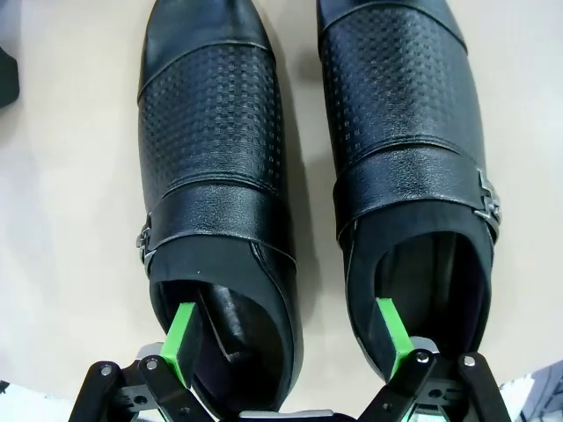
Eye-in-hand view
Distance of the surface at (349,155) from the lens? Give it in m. Estimated at 0.136 metres.
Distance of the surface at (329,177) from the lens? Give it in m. Estimated at 0.201 metres.
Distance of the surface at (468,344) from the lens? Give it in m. Estimated at 0.129 metres.
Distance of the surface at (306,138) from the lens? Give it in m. Estimated at 0.195 metres.
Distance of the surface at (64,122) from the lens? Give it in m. Estimated at 0.201 metres.
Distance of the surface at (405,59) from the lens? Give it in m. Estimated at 0.127 metres.
